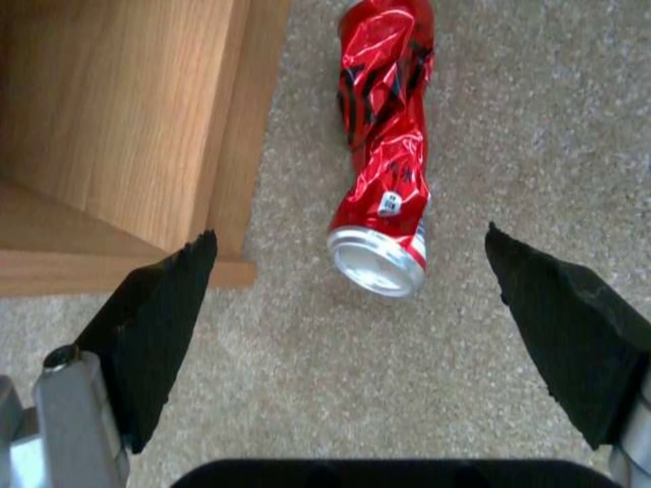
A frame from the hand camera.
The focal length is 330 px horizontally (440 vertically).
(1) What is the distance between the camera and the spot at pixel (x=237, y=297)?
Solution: approximately 25.5 cm
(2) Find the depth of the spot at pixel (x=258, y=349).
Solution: approximately 24.5 cm
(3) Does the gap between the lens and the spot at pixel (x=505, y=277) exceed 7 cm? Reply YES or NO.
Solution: YES
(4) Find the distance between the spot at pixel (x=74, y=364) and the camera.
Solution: approximately 6.6 cm
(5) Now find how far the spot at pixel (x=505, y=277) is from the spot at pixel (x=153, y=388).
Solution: approximately 10.8 cm
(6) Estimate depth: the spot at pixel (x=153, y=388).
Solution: approximately 8.4 cm
